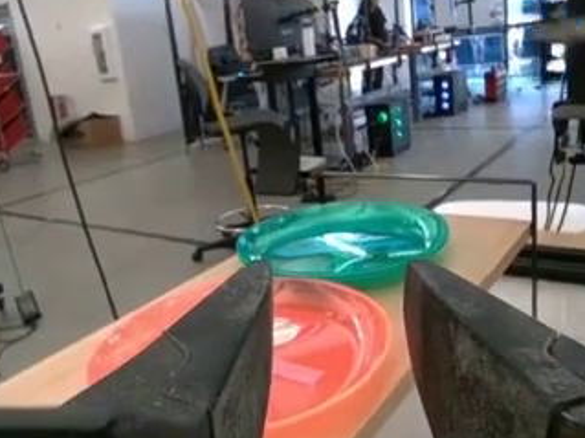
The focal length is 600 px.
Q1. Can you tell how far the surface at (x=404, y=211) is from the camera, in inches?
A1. around 19.0 inches

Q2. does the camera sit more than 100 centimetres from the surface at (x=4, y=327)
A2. yes

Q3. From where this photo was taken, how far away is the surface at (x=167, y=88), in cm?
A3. around 623.7 centimetres

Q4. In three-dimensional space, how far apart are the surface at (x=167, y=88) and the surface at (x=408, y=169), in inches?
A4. around 119.2 inches

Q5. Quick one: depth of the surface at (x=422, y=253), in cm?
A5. around 41.4 centimetres

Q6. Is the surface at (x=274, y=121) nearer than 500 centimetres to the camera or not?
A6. yes

